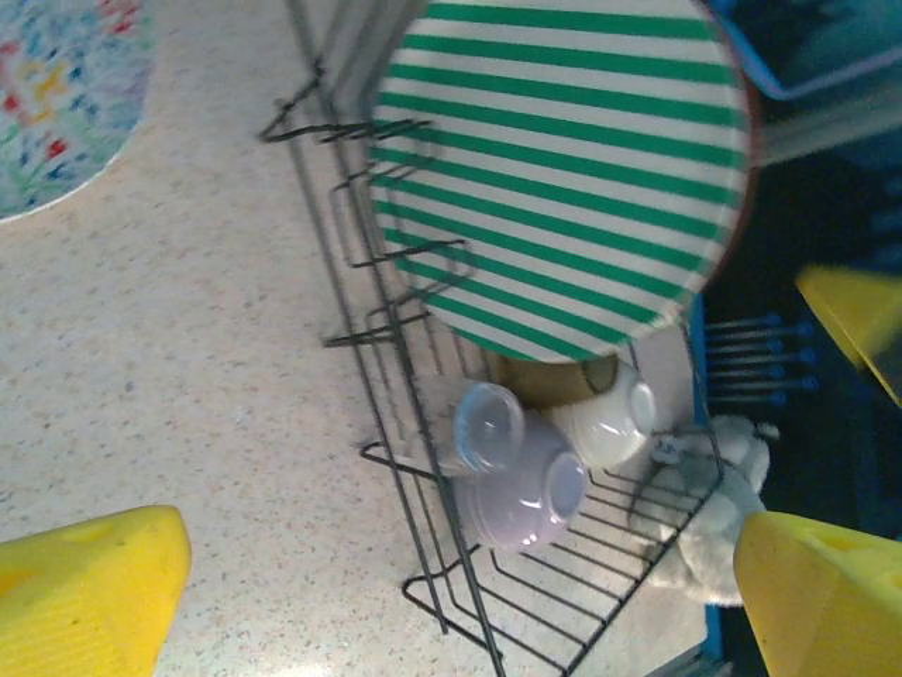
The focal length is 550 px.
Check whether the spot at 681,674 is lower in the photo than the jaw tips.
yes
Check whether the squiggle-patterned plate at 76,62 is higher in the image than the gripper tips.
yes
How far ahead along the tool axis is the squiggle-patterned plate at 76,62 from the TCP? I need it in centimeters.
26.0
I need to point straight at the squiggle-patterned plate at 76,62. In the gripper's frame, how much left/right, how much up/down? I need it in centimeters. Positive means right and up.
-21.0, 7.2
